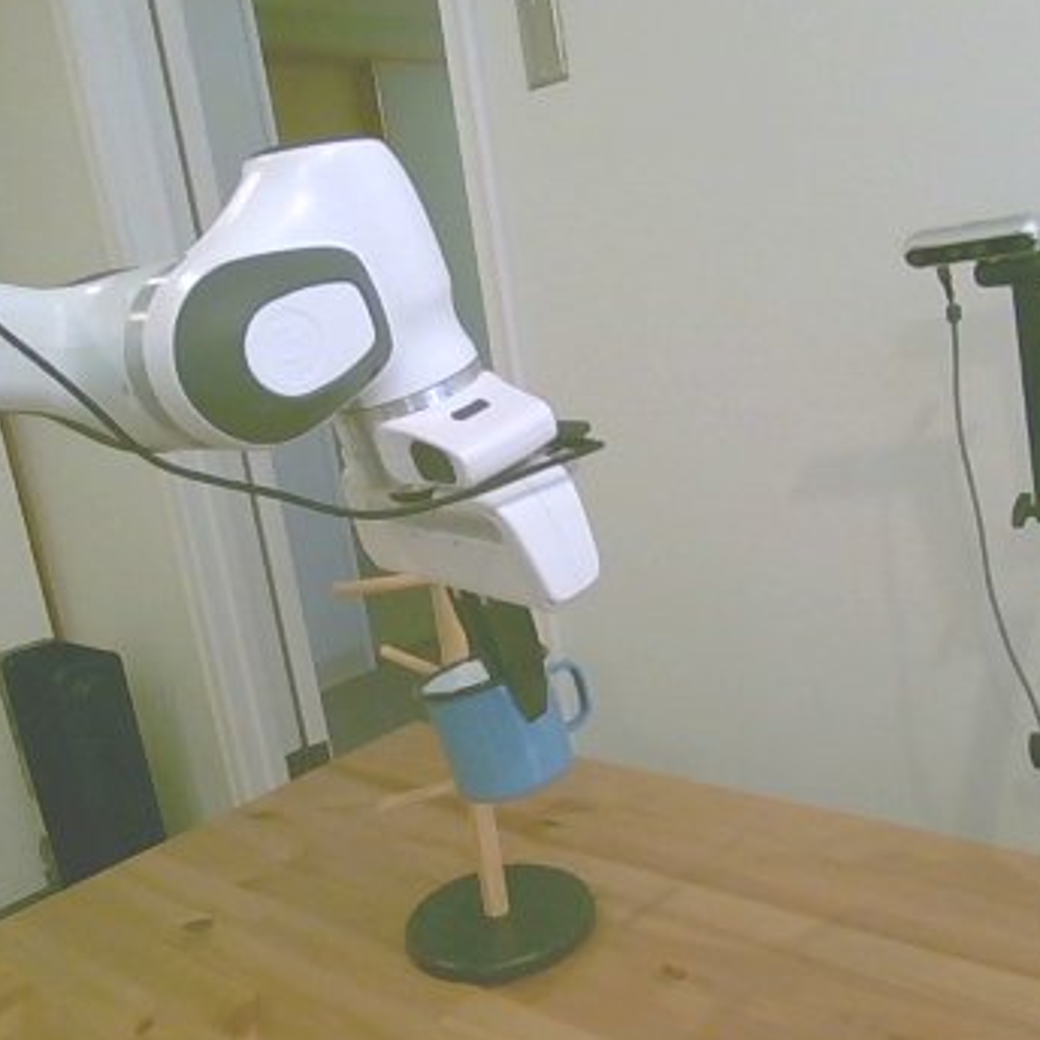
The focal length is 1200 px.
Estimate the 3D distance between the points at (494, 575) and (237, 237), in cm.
21.8
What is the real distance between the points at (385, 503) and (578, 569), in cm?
15.7
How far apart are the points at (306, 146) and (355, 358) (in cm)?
10.6
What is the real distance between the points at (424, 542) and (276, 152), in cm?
22.9
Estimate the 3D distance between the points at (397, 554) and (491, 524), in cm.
12.2
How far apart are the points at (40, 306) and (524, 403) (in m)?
0.245
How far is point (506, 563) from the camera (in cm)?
64.6
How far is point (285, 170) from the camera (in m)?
0.577
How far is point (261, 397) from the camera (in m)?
0.548
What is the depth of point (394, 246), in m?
0.602
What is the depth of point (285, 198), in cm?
57.3
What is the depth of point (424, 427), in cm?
62.0
